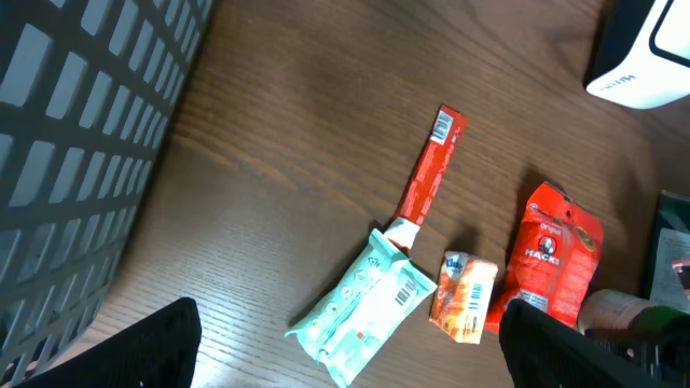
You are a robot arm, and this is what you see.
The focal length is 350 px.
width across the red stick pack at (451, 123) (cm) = 3
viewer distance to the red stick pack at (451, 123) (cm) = 35
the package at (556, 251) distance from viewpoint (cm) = 33
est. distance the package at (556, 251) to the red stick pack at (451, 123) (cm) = 16
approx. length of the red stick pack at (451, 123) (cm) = 15
